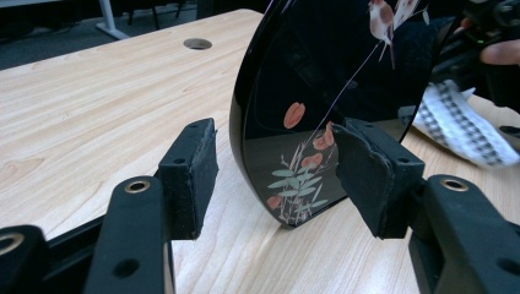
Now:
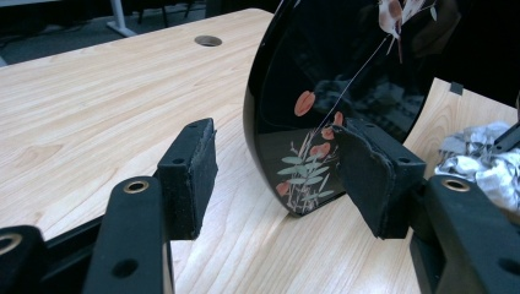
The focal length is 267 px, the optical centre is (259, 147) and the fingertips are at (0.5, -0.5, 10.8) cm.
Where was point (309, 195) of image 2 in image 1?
[302, 206]
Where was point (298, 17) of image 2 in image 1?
[289, 17]
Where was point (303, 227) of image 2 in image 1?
[296, 239]
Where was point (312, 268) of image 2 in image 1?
[306, 282]
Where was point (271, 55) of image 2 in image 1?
[261, 58]
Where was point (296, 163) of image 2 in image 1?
[287, 176]
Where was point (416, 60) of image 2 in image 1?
[408, 66]
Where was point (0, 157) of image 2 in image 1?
out of view
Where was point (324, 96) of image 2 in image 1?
[315, 105]
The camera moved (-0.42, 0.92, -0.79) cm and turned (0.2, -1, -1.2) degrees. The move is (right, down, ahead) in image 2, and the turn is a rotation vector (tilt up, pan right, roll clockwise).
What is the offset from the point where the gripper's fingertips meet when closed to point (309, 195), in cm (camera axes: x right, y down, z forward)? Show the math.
Match in image 1: (302, 206)
Lens distortion: small
Corrected for the turn = (302, 206) rotated by (-0.2, 1, 1.2) degrees = (306, 208)
Shift in y = 208 − 195 = 13 px
Pixels from centre = 208 − 147 = 61 px
Depth = (focal length × move down − pixels from centre × move ahead) ÷ shift = (267 × 0.92 − 61 × (-0.79)) ÷ 13 = (245.64 − (-48.19)) ÷ 13 = 293.83 ÷ 13 = 22.6 cm
Right of the camera = (x − centre x) × depth ÷ focal length = (309 − 259) × 22.6 ÷ 267 = 4.2 cm
Down from the camera = (y − centre y) × depth ÷ focal length = (195 − 147) × 22.6 ÷ 267 = 4.1 cm
From the fingertips = (right, down, depth) − fingertips = (4.2, 4.1, 22.6) − (0.5, -0.5, 10.8) = (3.7, 4.6, 11.8) cm
Would closing now pinch that exact spot? no
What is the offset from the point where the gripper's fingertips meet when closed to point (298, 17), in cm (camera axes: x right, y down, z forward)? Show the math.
Match in image 1: (289, 17)
Lens distortion: small
Corrected for the turn = (289, 17) rotated by (-0.2, 1, 1.2) degrees = (296, 19)
Shift in x = 296 − 298 = -2 px, too small to triangulate
Depth by eye ≈ 13.1 cm
Right of the camera = (x − centre x) × depth ÷ focal length = (298 − 259) × 13.1 ÷ 267 = 1.9 cm
Down from the camera = (y − centre y) × depth ÷ focal length = (17 − 147) × 13.1 ÷ 267 = -6.4 cm
From the fingertips = (right, down, depth) − fingertips = (1.9, -6.4, 13.1) − (0.5, -0.5, 10.8) = (1.4, -5.9, 2.3) cm
Would closing now pinch that exact spot? no
